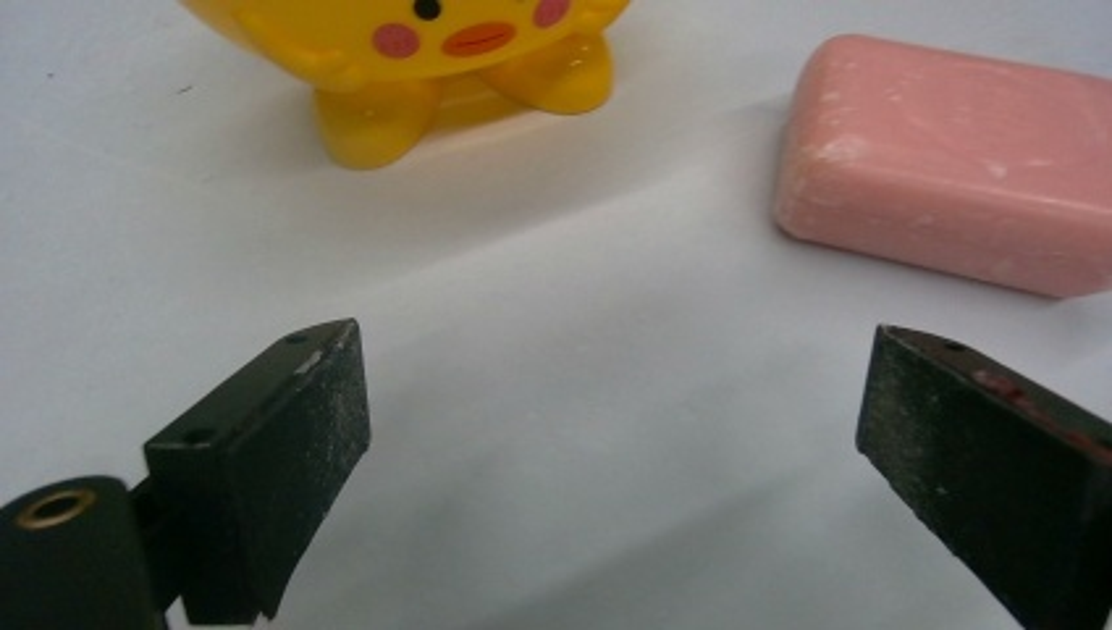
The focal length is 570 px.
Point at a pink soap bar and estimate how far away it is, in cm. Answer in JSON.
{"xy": [948, 166], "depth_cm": 12.1}
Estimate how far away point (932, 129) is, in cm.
12.5
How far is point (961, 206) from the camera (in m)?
0.120
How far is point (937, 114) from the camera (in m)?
0.127
